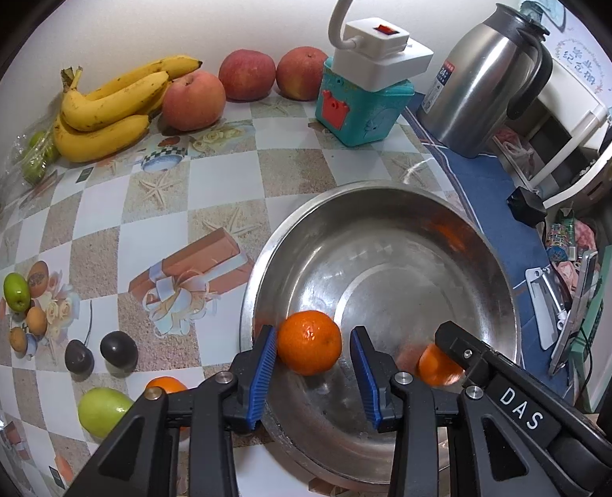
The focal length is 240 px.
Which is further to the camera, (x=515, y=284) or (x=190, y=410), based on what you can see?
(x=515, y=284)

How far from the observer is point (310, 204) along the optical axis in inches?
6.53

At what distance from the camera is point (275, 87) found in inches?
11.64

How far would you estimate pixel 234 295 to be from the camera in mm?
163

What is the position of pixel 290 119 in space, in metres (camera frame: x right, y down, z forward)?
(-0.019, -0.153, 0.257)

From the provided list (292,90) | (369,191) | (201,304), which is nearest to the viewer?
(201,304)

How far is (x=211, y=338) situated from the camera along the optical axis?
0.148m

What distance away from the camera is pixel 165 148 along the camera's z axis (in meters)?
0.212

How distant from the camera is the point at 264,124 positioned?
24.6 cm

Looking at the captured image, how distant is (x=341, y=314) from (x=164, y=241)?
5.83 inches

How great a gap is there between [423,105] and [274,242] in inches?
13.36

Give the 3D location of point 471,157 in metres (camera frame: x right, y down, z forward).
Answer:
(0.262, -0.152, 0.303)

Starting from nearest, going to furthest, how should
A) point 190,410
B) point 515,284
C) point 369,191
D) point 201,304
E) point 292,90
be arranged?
point 190,410 < point 201,304 < point 369,191 < point 515,284 < point 292,90

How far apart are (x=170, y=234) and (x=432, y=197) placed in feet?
0.730

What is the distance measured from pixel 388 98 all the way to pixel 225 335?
0.796ft

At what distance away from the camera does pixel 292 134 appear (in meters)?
0.243

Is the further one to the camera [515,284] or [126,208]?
[515,284]

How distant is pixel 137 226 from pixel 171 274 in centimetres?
6.0

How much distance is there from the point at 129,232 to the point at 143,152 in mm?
103

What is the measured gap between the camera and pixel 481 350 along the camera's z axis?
0.097 metres

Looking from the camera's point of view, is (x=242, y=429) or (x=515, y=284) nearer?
(x=242, y=429)

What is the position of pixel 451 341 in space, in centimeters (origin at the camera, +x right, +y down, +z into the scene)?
(8.9, 5.5, 12.1)

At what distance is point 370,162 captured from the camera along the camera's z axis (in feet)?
0.800
